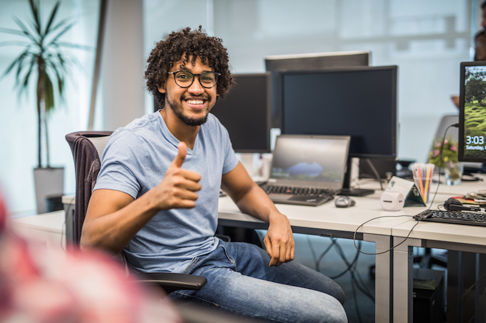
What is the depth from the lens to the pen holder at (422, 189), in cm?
167.2
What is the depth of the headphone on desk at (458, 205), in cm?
144.9
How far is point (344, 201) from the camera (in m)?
1.62
